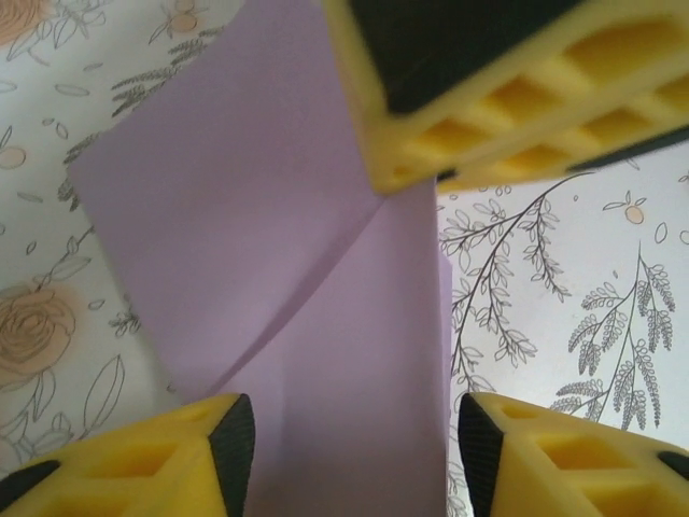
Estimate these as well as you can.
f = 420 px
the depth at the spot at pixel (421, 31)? 4.3 centimeters, roughly.
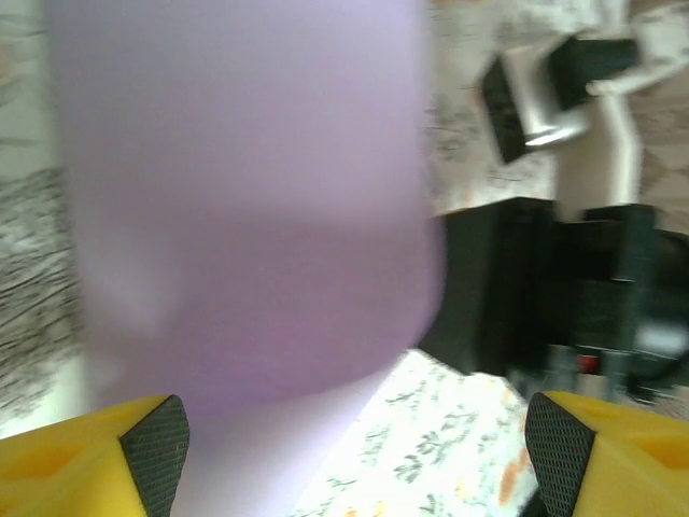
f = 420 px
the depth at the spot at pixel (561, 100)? 14.5 centimeters, roughly.
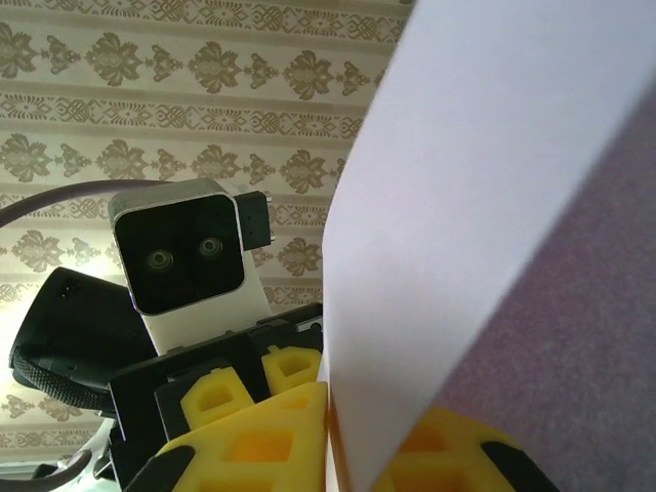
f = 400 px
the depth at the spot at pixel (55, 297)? 19.5 centimeters, roughly.
